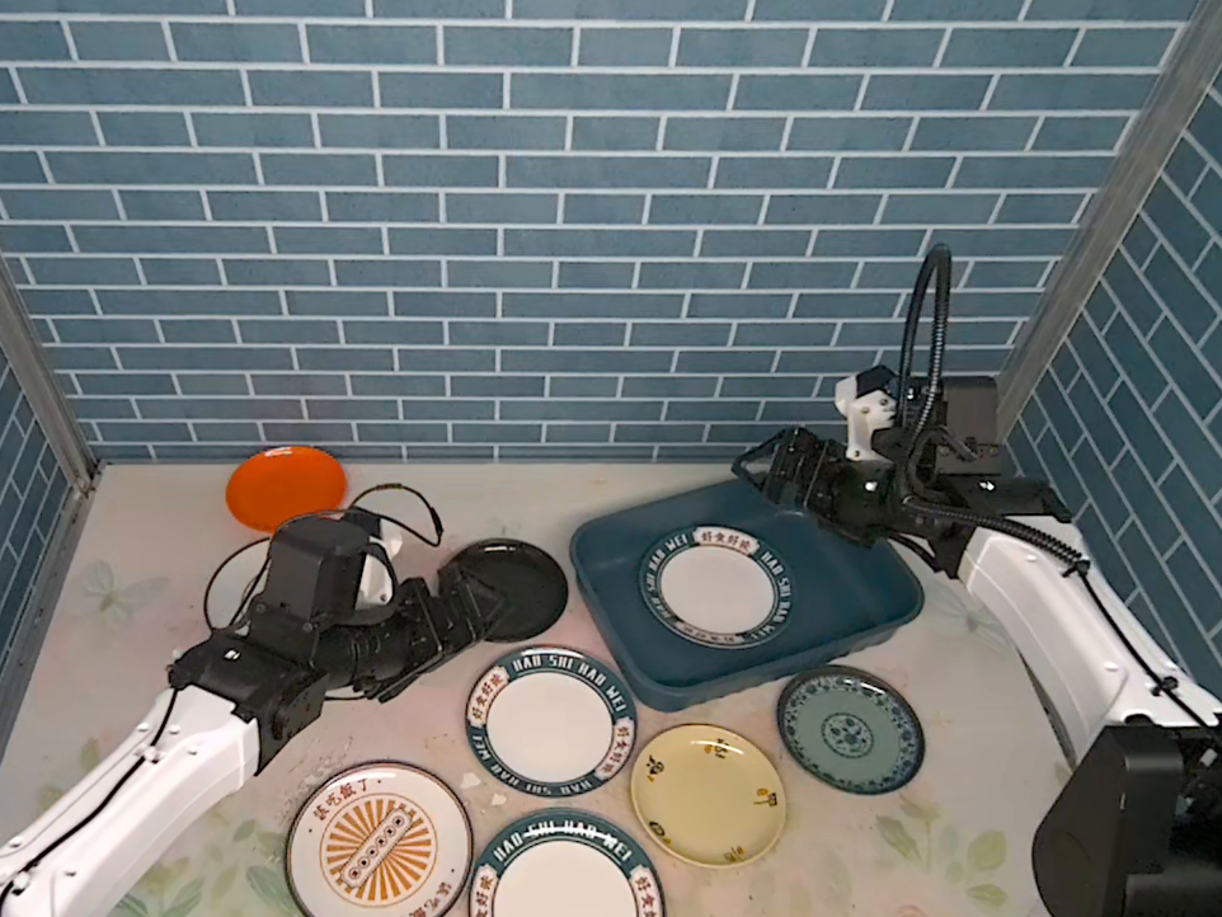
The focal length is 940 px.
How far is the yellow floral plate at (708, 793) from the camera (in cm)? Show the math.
Real span ≈ 15.8 cm
Endpoints: (629, 793), (786, 793)
Span in the image = 786 - 629 = 157 px
Depth = focal length · real span / span in the image = 940 · 15.8 / 157 = 94.6 cm
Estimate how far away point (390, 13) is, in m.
0.852
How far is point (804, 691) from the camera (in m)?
1.014
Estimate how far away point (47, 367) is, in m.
1.153
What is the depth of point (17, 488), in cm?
114.4
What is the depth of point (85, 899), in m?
0.466
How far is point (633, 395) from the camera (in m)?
1.209
